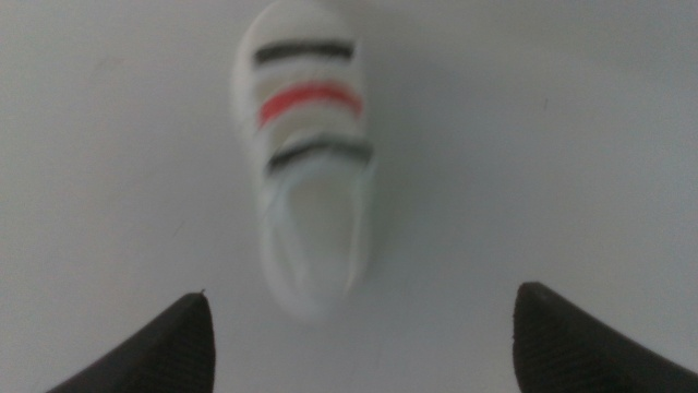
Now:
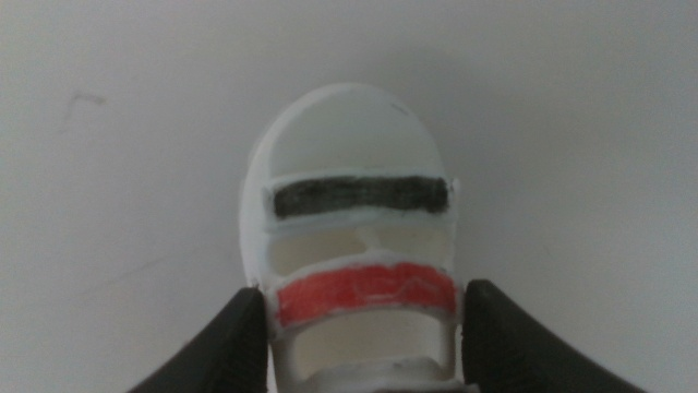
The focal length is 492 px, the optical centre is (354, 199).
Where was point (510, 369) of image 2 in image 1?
on the gripper
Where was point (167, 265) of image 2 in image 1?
[179, 178]
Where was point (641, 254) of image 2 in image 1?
[519, 146]
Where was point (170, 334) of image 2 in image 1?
[186, 228]
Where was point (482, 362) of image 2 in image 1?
on the gripper
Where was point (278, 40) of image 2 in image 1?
[242, 16]
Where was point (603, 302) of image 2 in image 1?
[497, 183]
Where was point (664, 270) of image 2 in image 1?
[538, 155]
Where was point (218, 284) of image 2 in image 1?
[217, 189]
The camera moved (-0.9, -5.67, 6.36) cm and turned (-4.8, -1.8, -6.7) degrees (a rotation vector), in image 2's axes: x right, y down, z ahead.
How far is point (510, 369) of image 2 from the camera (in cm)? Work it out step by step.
Match in image 1: it moves with the camera, so can't triangulate
Depth ~ 8.9 cm
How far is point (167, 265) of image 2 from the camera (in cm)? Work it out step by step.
Match in image 1: (179, 178)
Lens distortion: small
With the camera's turn undone = (179, 178) rotated by (4.8, 1.8, 6.7) degrees = (201, 118)
Shift in y = 118 - 265 = -147 px
Pixels from centre = 118 - 199 = -81 px
Depth = (focal length * move down - pixels from centre * move ahead) / shift = (492 * (-5.67) - (-81) * 6.36) / (-147) = (-2789.64 - (-515.16)) / (-147) = -2274.48 / (-147) = 15.5 cm
